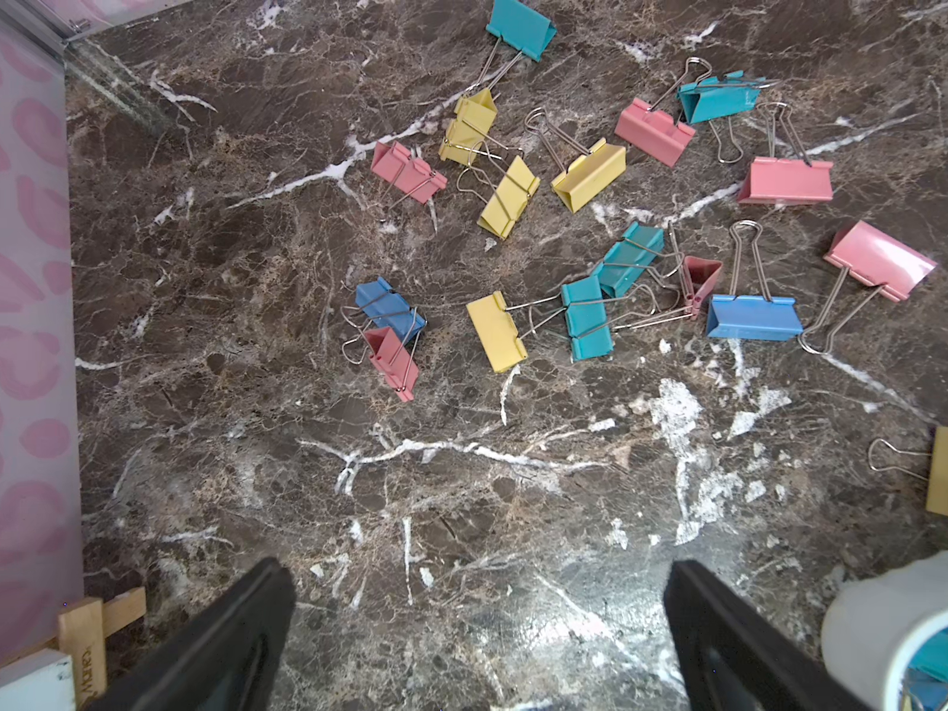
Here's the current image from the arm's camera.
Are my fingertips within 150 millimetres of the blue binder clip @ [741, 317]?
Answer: no
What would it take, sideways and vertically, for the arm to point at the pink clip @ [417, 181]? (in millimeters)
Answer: left: 45 millimetres / up: 62 millimetres
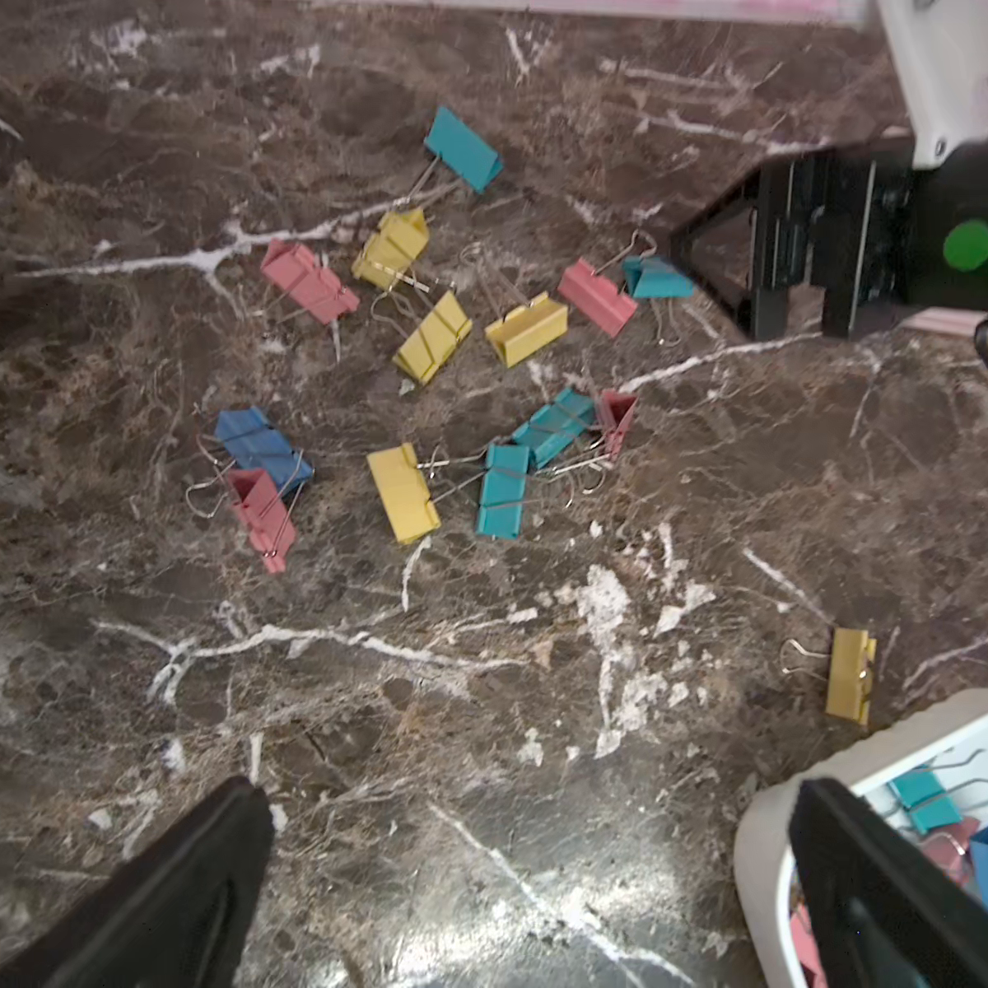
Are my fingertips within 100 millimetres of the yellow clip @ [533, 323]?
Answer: no
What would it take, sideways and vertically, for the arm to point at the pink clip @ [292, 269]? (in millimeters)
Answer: left: 132 millimetres / up: 52 millimetres
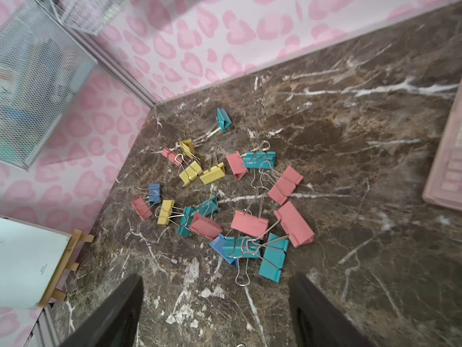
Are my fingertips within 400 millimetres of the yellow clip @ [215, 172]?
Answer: yes
